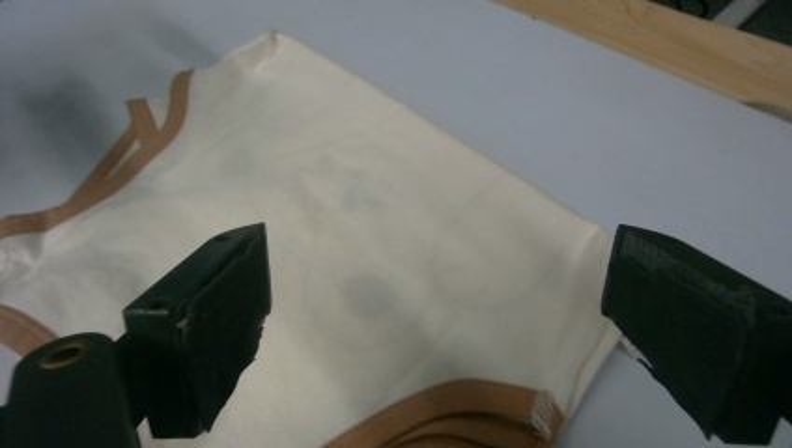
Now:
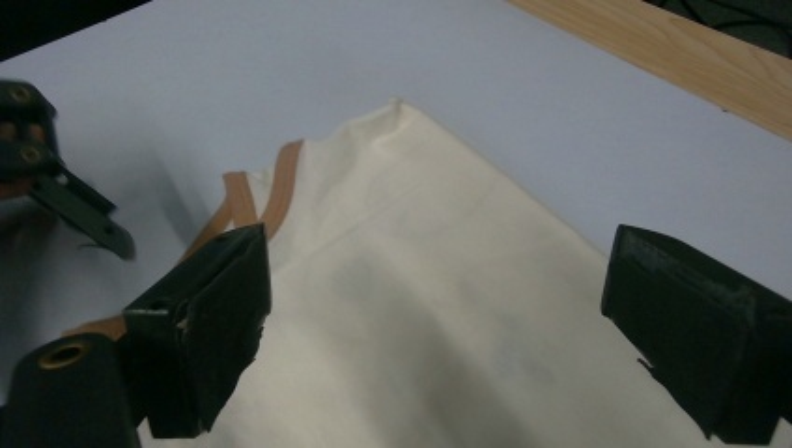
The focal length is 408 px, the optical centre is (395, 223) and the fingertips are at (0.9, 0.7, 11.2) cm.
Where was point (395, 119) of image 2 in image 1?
[272, 47]
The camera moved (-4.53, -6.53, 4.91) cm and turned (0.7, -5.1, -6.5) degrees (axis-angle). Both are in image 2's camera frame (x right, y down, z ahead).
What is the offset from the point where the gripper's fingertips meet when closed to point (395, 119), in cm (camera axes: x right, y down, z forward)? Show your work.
Match in image 1: (272, 47)
Lens distortion: small
Without the rotation = (272, 47) rotated by (-0.7, 5.1, 6.5) degrees = (331, 46)
Parallax in y = 46 - 119 = -73 px
Pixels from centre = 46 - 223 = -177 px
Depth = (focal length * move down - pixels from centre * move ahead) / parallax = (408 * (-6.53) - (-177) * 4.91) / (-73) = (-2664.24 - (-869.07)) / (-73) = -1795.17 / (-73) = 24.6 cm
Right of the camera = (x - centre x) * depth / focal length = (395 - 395) * 24.6 / 408 = 0.0 cm
Down from the camera = (y - centre y) * depth / focal length = (119 - 223) * 24.6 / 408 = -6.3 cm
From the fingertips = (right, down, depth) - fingertips = (0.0, -6.3, 24.6) - (0.9, 0.7, 11.2) = (-0.9, -7.0, 13.4) cm
Would closing now pinch that exact spot? no
